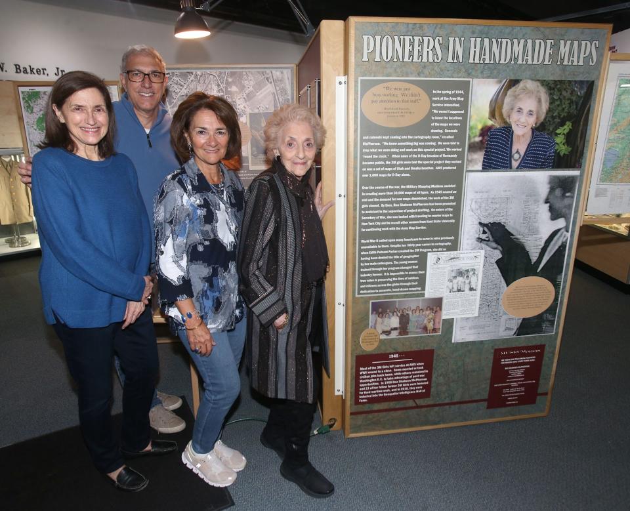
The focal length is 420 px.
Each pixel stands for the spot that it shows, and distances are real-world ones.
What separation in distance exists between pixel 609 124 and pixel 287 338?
197 centimetres

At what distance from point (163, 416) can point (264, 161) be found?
180 cm

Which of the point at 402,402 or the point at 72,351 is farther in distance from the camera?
the point at 402,402

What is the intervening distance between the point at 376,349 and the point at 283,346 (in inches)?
24.7

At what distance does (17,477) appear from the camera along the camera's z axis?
205cm

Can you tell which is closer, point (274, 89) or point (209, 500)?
point (209, 500)

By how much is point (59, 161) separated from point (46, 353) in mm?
2507

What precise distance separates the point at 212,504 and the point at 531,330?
6.04 ft

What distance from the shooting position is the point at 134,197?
1.74 m

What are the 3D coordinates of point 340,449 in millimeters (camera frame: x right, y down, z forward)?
(136, 1045, 2242)

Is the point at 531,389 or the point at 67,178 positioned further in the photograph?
the point at 531,389

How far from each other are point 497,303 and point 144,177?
1.94 metres

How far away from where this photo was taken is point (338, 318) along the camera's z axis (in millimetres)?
2168

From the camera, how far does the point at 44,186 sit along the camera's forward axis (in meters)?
1.47

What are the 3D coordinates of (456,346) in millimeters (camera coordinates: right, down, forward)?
(759, 490, 2236)

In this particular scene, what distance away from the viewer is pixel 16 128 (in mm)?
5336

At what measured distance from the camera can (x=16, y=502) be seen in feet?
6.24

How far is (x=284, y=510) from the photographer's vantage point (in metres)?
1.87

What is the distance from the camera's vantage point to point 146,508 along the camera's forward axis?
1882 millimetres

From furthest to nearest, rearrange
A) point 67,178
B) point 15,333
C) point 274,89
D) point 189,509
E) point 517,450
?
point 15,333
point 274,89
point 517,450
point 189,509
point 67,178

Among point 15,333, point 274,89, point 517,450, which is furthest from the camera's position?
point 15,333

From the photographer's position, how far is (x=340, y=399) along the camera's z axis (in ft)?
7.70

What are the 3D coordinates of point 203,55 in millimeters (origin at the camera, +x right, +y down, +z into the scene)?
(-1900, -3399, 7074)
